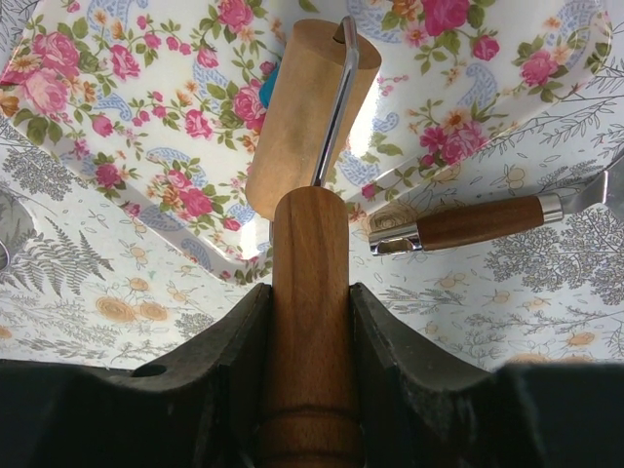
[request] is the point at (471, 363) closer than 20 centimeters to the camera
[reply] no
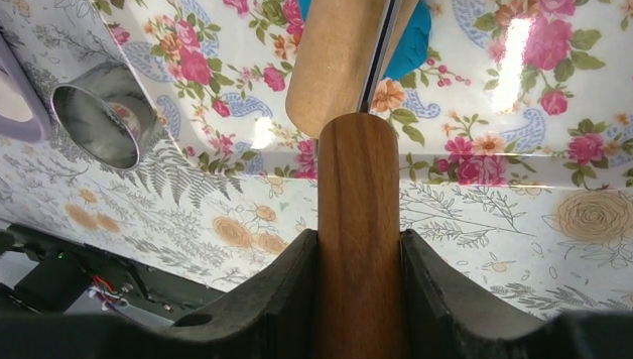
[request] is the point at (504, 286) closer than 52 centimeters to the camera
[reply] yes
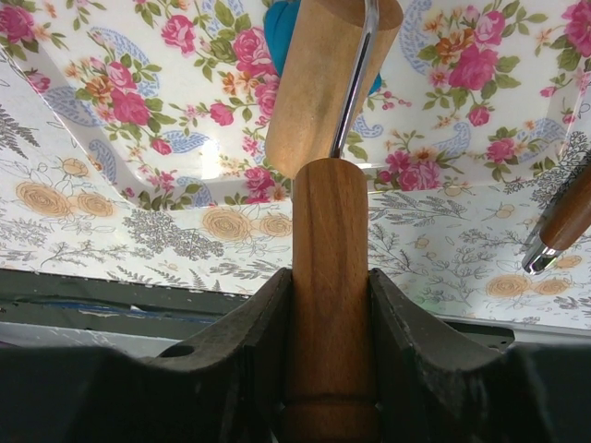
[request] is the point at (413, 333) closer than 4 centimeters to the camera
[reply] no
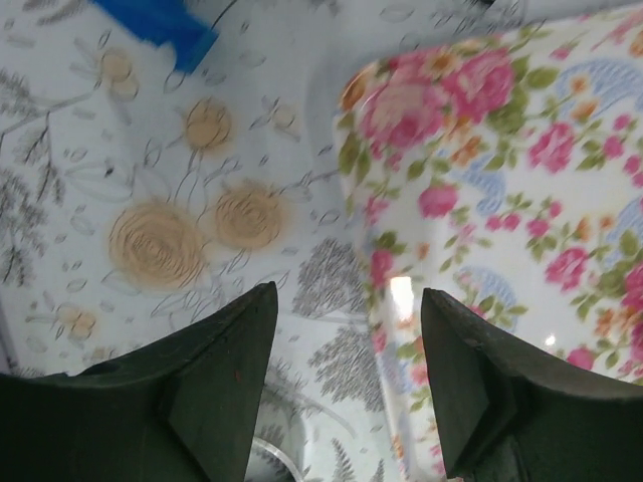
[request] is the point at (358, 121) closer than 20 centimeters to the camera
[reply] yes
